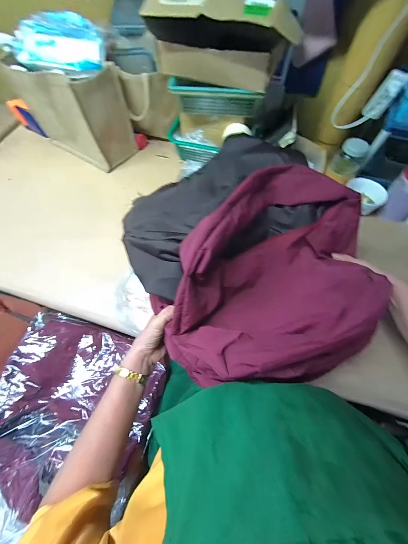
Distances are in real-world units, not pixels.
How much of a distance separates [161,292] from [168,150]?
0.62 meters

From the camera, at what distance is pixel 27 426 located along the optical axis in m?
0.49

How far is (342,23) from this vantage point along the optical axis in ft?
1.71

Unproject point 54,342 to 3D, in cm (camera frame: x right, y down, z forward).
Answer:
(-38.7, 18.0, 55.2)

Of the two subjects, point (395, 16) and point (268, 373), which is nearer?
point (268, 373)

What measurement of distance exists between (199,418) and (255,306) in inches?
7.68

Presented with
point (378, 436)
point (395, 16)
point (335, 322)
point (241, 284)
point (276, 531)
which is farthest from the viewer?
point (395, 16)

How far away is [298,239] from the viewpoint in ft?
1.30

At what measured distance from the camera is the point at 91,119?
0.59 m

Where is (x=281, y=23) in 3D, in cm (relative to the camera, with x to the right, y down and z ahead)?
(14.3, -45.7, 39.4)

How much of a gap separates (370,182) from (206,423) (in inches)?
29.91

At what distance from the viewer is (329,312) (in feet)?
1.07

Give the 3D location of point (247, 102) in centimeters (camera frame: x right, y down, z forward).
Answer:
(11.3, -43.9, 55.3)

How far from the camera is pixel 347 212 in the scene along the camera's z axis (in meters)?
0.38

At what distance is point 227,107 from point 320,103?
1.005ft

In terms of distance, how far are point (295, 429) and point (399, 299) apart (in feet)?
1.09

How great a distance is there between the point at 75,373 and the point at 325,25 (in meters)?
1.06

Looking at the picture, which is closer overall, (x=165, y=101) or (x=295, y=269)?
(x=295, y=269)

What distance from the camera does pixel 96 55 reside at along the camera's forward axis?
1.857 ft

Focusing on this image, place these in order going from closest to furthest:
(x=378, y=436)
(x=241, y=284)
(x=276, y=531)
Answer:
(x=276, y=531) → (x=378, y=436) → (x=241, y=284)

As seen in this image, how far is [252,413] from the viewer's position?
24.0 centimetres

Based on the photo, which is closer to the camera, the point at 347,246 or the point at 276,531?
the point at 276,531

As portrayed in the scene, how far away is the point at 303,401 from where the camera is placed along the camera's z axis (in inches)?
10.02
